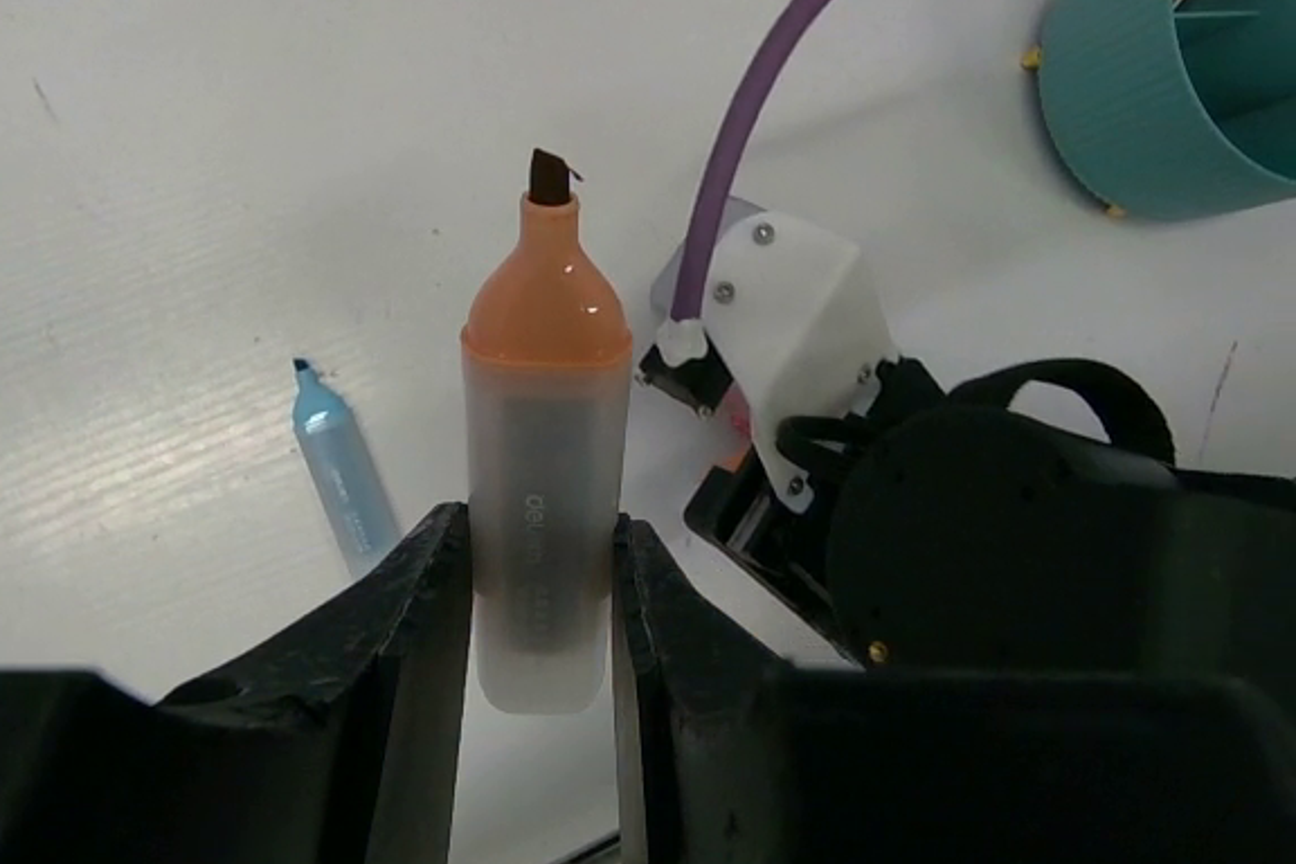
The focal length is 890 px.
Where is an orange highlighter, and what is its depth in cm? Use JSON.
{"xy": [545, 336], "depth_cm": 11.6}
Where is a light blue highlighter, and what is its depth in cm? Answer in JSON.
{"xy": [325, 426], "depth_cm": 36.4}
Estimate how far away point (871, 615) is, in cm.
17.0
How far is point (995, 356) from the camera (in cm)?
44.4
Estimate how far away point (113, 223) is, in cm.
35.4
